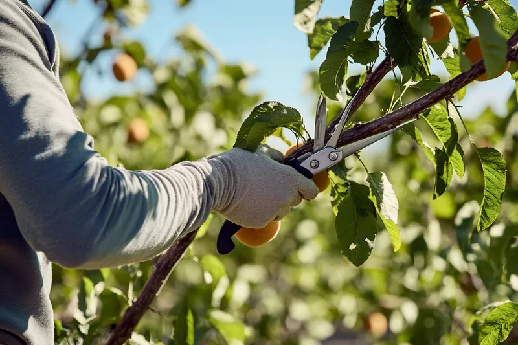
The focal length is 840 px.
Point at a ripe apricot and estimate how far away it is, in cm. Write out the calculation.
Pixel: (318, 177)
Edge pixels: (290, 146), (327, 187)
Apparent span = sqrt((327 - 290)^2 + (187 - 146)^2) = 55 px
Physical span: about 5.2 cm
Distance = focal length * physical span / apparent span = 840 * 5.2 / 55 = 79.4 cm
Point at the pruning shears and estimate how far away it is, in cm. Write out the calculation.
Pixel: (313, 160)
Edge pixels: (216, 243), (414, 119)
Apparent span = sqrt((414 - 216)^2 + (243 - 119)^2) = 234 px
Physical span: about 20.7 cm
Distance = focal length * physical span / apparent span = 840 * 20.7 / 234 = 74.3 cm
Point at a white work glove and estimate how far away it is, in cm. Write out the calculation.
Pixel: (260, 186)
Edge pixels: (208, 160), (317, 194)
Apparent span = sqrt((317 - 208)^2 + (194 - 160)^2) = 114 px
Physical span: about 9.7 cm
Distance = focal length * physical span / apparent span = 840 * 9.7 / 114 = 71.5 cm
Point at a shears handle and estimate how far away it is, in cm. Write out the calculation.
Pixel: (234, 228)
Edge pixels: (217, 247), (300, 166)
Apparent span = sqrt((300 - 217)^2 + (247 - 166)^2) = 116 px
Physical span: about 10.6 cm
Distance = focal length * physical span / apparent span = 840 * 10.6 / 116 = 76.8 cm
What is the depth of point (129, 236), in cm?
61.1
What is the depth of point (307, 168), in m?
0.74
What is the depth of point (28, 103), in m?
0.59
